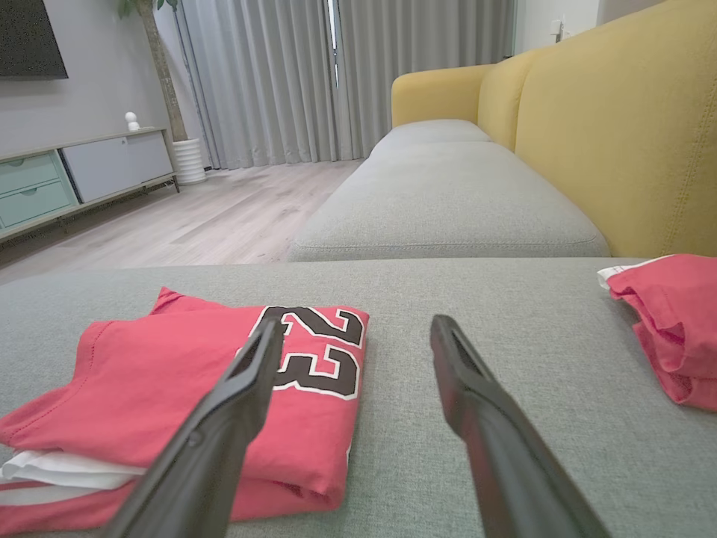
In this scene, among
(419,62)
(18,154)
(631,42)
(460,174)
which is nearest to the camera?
(631,42)

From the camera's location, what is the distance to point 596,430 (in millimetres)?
201

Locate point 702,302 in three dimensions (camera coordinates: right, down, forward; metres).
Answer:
(0.225, 0.022, 0.237)

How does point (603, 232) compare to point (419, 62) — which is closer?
point (603, 232)

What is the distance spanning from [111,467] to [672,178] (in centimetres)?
67.7

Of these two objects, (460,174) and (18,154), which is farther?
(18,154)

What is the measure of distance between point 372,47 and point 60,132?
2474 millimetres

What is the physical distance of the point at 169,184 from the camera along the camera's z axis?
127.23 inches

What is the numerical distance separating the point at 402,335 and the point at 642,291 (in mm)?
170

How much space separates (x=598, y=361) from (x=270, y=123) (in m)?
3.930

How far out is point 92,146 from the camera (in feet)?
7.259

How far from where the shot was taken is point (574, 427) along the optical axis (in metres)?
0.204

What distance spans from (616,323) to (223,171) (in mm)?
4009

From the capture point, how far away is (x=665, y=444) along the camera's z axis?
7.45 inches

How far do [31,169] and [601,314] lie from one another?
2.519m

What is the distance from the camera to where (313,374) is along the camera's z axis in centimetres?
20.8

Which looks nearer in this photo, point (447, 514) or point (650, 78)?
point (447, 514)

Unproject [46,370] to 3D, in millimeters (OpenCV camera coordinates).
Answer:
(-263, 85, 294)

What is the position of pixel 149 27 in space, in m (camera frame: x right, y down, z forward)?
(-1.628, -1.879, 2.914)

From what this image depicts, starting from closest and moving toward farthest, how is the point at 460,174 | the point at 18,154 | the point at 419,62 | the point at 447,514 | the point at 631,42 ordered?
the point at 447,514 → the point at 631,42 → the point at 460,174 → the point at 18,154 → the point at 419,62

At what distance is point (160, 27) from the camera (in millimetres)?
3291

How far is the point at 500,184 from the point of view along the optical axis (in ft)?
2.620

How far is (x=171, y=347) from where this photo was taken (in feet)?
0.797
